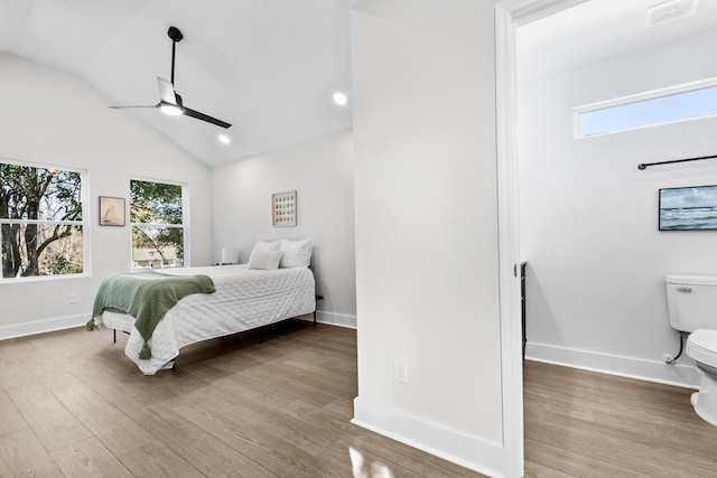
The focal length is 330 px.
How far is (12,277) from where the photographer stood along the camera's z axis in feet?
12.8

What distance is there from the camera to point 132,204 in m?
4.86

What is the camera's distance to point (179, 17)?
3.07 m

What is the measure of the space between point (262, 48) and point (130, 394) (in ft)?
10.2

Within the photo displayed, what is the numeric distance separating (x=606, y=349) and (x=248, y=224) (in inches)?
185

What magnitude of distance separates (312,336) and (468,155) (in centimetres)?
287

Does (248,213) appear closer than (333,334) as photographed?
No

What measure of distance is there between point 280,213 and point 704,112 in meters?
4.36

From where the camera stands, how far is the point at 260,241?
488 centimetres

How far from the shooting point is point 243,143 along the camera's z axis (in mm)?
4902

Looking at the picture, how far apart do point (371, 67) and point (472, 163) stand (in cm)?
85

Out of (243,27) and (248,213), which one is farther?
(248,213)

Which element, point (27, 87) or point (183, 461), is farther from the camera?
point (27, 87)

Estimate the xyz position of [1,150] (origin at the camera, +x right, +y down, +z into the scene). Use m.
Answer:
(-4.06, -1.01, 3.78)

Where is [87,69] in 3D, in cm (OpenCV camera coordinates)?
(-336, -210, 412)

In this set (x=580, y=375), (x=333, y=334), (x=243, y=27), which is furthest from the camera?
(x=333, y=334)

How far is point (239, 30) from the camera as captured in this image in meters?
3.04

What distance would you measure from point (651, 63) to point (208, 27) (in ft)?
12.0

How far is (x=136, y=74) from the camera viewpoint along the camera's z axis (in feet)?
13.1

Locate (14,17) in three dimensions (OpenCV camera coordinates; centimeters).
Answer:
(-330, -213, 318)

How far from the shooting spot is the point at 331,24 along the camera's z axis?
2.73 m

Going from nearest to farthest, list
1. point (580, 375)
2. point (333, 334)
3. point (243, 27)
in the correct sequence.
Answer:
point (580, 375)
point (243, 27)
point (333, 334)

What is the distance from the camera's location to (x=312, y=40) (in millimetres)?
2951
